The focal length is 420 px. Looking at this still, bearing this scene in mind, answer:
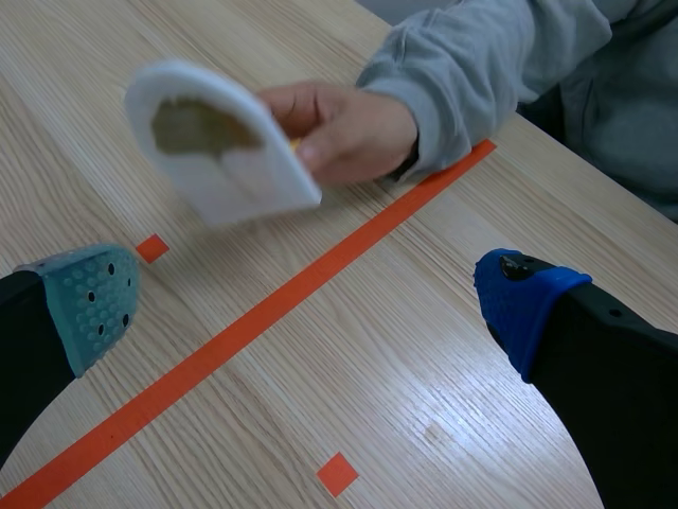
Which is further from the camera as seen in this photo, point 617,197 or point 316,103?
point 617,197

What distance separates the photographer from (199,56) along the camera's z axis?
0.456m

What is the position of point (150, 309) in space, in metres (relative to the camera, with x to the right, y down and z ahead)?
(-0.144, 0.042, 0.305)

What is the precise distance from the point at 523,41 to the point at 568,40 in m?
0.052

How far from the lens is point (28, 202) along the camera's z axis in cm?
34.1

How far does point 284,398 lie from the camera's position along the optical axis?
285 mm

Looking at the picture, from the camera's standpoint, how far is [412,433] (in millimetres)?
283

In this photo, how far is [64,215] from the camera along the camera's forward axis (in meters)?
0.338

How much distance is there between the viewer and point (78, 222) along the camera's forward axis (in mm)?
336

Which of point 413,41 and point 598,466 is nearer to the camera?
point 598,466

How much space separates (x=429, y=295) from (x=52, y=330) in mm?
285

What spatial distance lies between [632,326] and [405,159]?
0.294 m

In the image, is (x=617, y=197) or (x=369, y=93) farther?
(x=617, y=197)

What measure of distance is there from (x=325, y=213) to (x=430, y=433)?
19.4 cm

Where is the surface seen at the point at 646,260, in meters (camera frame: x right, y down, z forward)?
(0.278, 0.007, 0.378)

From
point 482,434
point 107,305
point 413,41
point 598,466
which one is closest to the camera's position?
point 598,466

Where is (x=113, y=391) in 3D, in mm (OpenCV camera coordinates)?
(-155, 93, 274)

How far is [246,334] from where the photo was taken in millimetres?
304

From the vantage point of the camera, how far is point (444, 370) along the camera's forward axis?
307 millimetres

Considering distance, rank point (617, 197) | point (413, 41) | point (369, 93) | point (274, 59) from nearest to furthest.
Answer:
point (369, 93) < point (413, 41) < point (617, 197) < point (274, 59)

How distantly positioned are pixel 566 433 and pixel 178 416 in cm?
27.0

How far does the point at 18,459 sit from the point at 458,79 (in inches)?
15.87

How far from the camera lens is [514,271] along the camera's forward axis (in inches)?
3.78
